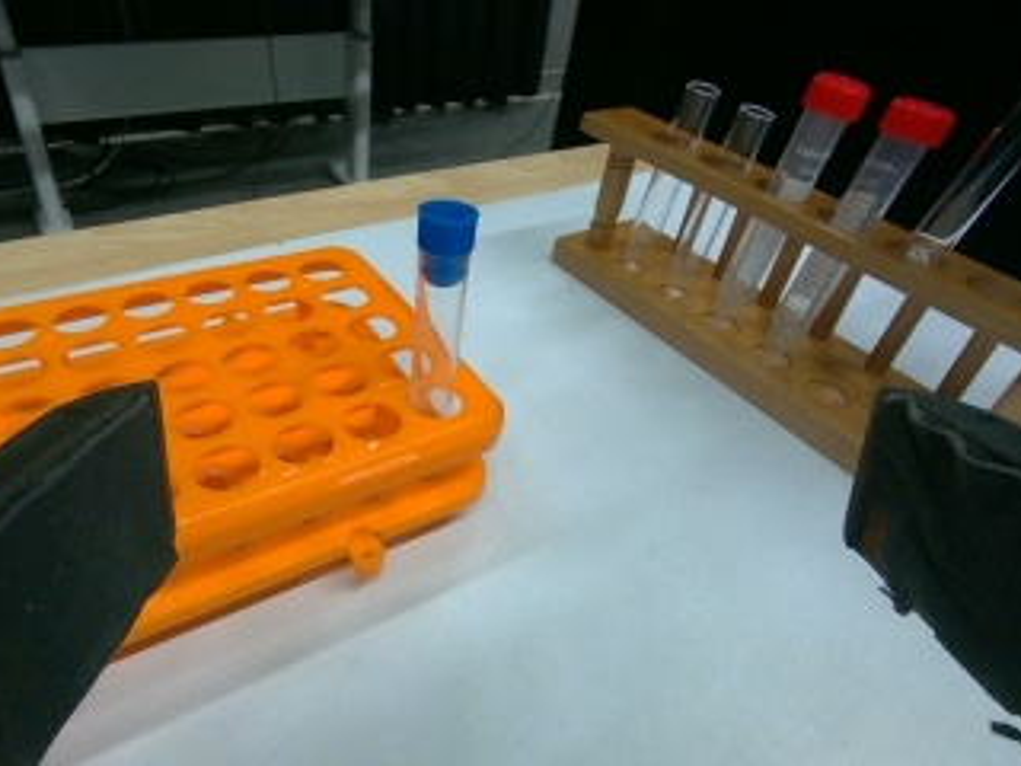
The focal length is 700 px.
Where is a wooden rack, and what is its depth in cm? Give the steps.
Position in the image: (818, 384)
Edges: (776, 420), (857, 239)
Size in pixels = sqrt((857 - 776)^2 + (420 - 239)^2) = 198 px
Physical size ≈ 8.4 cm
Distance = focal length * physical size / size in pixels = 700 * 8.4 / 198 = 29.7 cm
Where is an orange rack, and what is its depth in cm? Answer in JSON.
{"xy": [317, 470], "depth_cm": 19.5}
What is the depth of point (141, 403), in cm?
7.9
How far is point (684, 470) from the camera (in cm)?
27.8
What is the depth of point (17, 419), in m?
0.203
